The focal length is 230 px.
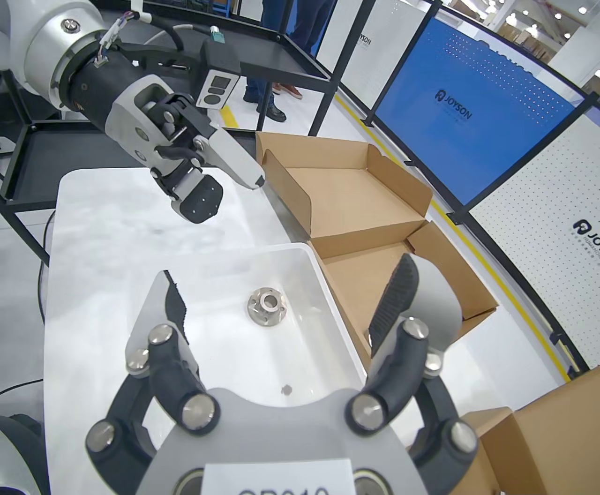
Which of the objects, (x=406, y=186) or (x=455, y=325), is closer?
(x=455, y=325)

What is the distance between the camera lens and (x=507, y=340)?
52.51 inches

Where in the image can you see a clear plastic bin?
(321, 281)

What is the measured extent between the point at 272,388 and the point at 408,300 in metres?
0.252

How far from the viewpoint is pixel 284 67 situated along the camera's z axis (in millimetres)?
560

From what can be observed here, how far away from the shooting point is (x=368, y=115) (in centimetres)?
245.0

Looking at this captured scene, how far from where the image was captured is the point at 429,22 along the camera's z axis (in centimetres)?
169.4

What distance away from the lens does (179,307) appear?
99 mm

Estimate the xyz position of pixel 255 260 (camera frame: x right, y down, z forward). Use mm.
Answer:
(-53, 22, 322)

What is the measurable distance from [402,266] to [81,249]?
1.216ft

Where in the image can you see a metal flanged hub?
(266, 306)

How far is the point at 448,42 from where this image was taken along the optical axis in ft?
5.350

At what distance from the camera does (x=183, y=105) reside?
152mm

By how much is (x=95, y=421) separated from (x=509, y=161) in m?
2.387

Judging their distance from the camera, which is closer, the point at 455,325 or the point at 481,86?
the point at 455,325

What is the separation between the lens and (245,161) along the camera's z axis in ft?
0.562

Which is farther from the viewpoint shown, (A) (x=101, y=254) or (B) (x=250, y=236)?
(B) (x=250, y=236)

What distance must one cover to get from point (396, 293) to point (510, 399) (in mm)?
1720

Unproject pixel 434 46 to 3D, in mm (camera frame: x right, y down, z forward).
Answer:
(1219, -1721, 1729)
